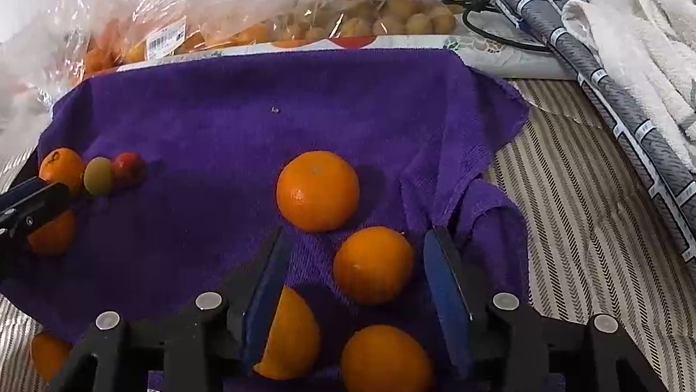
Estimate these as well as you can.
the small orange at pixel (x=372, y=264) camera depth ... 13 centimeters
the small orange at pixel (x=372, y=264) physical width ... 3 centimeters
